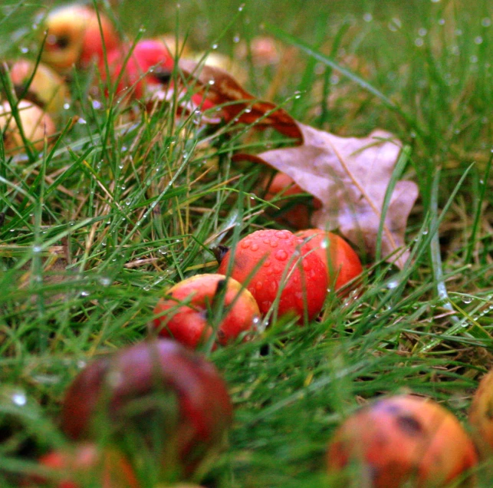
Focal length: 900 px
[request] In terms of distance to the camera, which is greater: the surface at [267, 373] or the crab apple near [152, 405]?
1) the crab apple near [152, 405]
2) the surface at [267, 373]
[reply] 2
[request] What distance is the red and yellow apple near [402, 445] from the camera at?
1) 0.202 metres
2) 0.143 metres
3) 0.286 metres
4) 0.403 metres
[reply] 1
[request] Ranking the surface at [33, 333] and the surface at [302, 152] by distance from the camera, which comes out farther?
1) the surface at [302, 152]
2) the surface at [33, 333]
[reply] 1
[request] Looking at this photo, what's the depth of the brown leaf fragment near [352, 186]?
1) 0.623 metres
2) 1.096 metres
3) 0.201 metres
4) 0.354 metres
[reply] 4
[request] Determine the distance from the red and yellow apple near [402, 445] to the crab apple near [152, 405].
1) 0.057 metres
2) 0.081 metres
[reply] 1
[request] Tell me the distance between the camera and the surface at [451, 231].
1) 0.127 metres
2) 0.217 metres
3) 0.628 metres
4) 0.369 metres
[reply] 4
